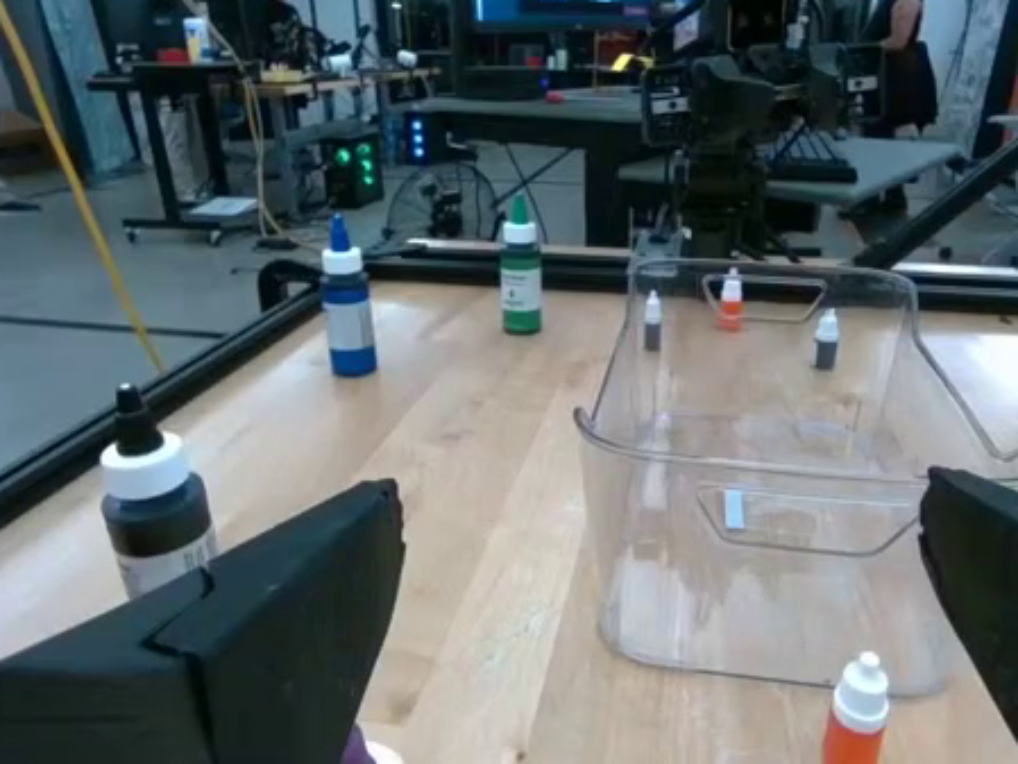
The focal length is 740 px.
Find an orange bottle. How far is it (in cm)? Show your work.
Pixel: (862, 703)
Edges: (832, 705), (888, 715)
Span in pixels = sqrt((888 - 832)^2 + (715 - 705)^2) = 57 px
Physical span ≈ 1.7 cm
Distance = focal length * physical span / span in pixels = 740 * 1.7 / 57 = 22.1 cm
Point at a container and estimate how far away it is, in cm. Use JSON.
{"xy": [772, 499], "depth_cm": 25.8}
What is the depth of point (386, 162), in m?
4.46
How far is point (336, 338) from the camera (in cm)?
53.3
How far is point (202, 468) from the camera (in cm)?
43.0
